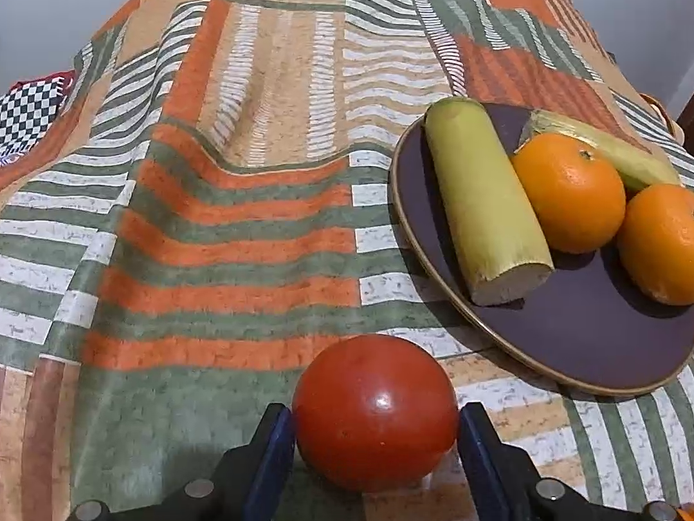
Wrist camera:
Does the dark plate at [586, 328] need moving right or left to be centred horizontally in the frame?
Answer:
left
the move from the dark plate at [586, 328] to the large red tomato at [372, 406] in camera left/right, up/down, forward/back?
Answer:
9.8cm left / 1.6cm down / 6.6cm back
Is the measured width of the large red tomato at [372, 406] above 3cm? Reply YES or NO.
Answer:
YES
